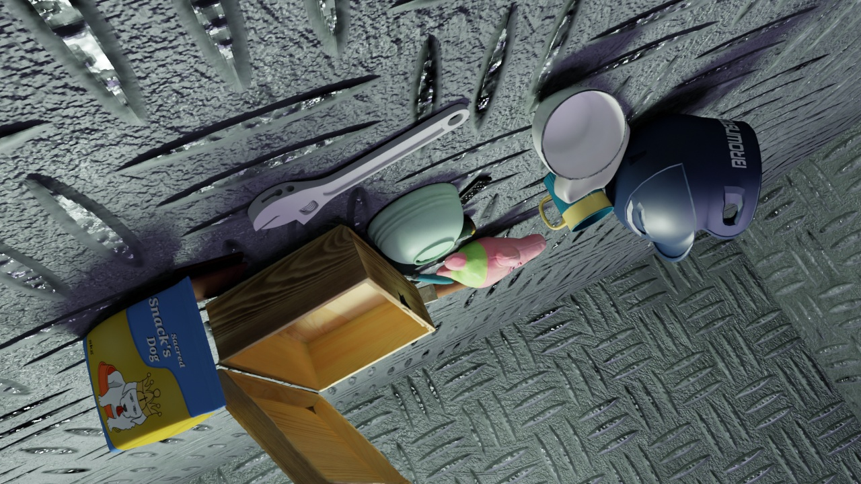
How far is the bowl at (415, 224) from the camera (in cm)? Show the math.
Edges: (368, 224), (464, 224)
True span ≈ 14.1 cm
Span in the image = 464 − 368 = 96 px
Focal length ≈ 620 px
Depth = focal length × true span ÷ span in the image = 620 × 14.1 ÷ 96 = 91.1 cm
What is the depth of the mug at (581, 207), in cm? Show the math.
Edges: (539, 206), (613, 206)
True span ≈ 13.1 cm
Span in the image = 613 − 539 = 74 px
Depth = focal length × true span ÷ span in the image = 620 × 13.1 ÷ 74 = 109.8 cm
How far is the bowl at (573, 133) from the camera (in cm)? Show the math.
Edges: (531, 130), (626, 130)
True span ≈ 11.8 cm
Span in the image = 626 − 531 = 95 px
Depth = focal length × true span ÷ span in the image = 620 × 11.8 ÷ 95 = 77.0 cm
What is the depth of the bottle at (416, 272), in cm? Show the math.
Edges: (414, 279), (474, 222)
True span ≈ 13.8 cm
Span in the image = √((474 − 414)² + (279 − 222)²) = 83 px
Depth = focal length × true span ÷ span in the image = 620 × 13.8 ÷ 83 = 103.1 cm
